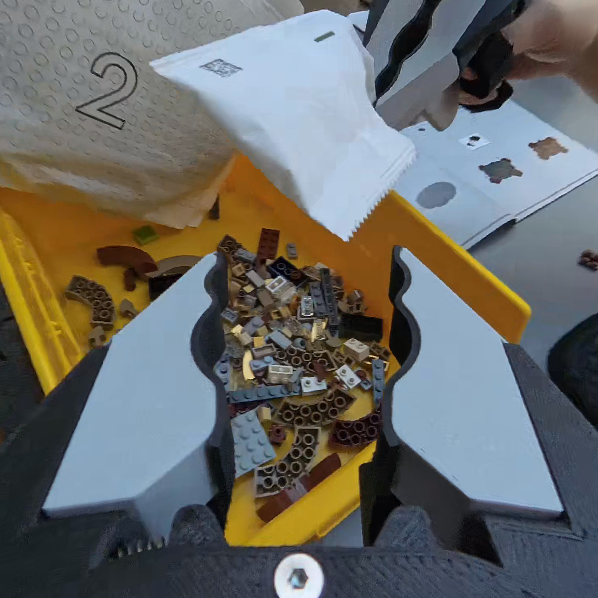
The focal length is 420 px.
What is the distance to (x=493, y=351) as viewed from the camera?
0.089 m

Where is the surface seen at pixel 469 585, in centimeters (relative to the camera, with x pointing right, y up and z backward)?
(2.0, -3.4, -5.0)

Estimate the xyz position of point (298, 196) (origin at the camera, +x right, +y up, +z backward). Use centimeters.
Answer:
(0.0, 3.4, -13.8)

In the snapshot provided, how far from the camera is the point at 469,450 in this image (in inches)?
2.72

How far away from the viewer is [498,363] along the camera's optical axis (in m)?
0.086

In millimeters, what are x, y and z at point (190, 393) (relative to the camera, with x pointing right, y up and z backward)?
(-21, -18, -82)

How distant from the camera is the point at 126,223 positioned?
0.356 metres

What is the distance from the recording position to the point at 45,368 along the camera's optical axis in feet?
0.586

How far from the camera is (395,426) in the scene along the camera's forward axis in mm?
73

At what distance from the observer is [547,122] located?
53.0 centimetres

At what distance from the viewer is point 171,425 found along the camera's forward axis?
0.076 metres

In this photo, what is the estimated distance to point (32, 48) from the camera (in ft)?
0.695
